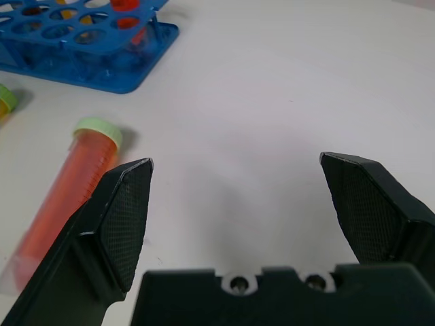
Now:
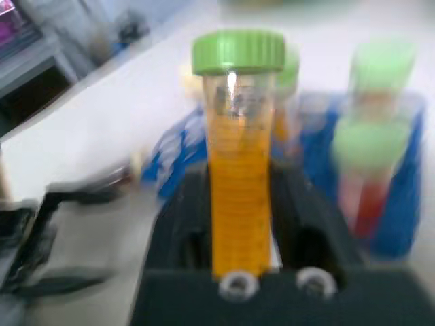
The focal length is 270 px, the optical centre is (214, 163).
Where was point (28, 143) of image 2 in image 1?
out of view
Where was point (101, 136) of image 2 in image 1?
out of view
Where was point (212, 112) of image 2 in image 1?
moved
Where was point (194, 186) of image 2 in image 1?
on the gripper
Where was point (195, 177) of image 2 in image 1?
on the gripper
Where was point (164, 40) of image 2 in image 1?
out of view
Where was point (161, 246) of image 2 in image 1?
on the gripper
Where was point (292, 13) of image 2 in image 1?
out of view
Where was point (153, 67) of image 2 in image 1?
out of view
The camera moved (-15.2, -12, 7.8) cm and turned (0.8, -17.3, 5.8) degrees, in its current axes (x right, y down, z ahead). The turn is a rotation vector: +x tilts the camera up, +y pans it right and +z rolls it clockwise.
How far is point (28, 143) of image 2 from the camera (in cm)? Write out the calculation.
In image 1: out of view, so can't triangulate
Depth ≈ 47.8 cm
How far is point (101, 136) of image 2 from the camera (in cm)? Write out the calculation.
In image 1: out of view, so can't triangulate
Depth ≈ 41.1 cm
